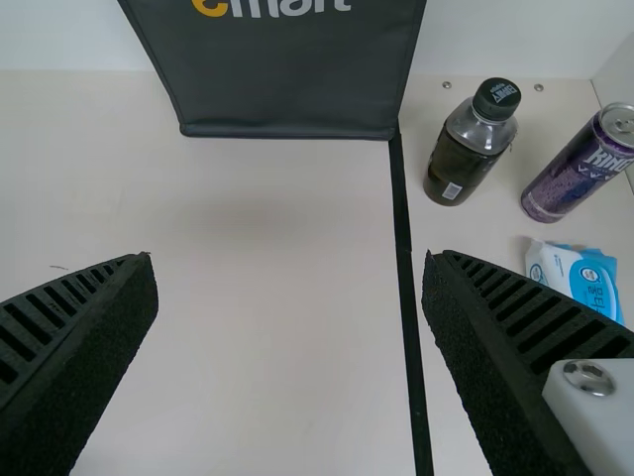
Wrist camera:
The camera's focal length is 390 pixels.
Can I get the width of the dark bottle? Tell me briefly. Around 0.069 m across.
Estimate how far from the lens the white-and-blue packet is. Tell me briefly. Its depth is about 0.421 m.
